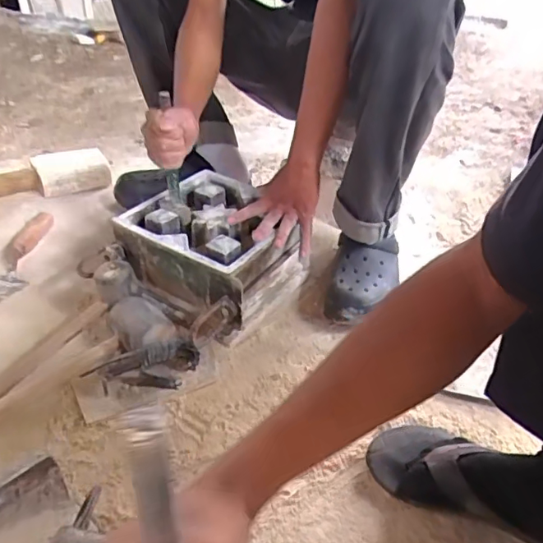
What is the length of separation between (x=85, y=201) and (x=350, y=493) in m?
0.757

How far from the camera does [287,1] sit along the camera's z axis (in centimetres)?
97.1

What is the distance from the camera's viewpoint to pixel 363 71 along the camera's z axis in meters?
0.703

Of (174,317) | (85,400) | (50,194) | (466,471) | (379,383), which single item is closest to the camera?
(379,383)

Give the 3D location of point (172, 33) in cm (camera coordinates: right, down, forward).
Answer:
(-19.8, -47.8, 109.8)

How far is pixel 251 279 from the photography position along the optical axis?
810mm

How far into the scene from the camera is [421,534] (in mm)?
583

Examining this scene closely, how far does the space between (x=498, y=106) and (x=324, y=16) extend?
141.9 centimetres

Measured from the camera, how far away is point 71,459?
24.90 inches

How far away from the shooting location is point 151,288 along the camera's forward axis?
862mm

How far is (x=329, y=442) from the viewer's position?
370mm

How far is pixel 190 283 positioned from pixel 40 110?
97.8 cm

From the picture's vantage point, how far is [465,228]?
1157 mm

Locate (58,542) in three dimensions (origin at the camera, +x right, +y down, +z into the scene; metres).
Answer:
(-0.170, 0.218, 0.434)

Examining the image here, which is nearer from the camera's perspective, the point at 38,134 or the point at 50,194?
the point at 50,194

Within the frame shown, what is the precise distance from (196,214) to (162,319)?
195 millimetres

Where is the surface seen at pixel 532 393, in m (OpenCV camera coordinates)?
(0.277, 0.130, 0.548)

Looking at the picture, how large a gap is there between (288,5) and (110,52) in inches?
50.13

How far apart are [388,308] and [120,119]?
1.248m

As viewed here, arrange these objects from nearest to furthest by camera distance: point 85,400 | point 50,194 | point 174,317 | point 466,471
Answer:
point 466,471 < point 85,400 < point 174,317 < point 50,194

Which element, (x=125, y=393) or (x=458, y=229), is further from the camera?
(x=458, y=229)

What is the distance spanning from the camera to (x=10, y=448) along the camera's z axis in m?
0.639

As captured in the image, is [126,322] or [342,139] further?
[342,139]
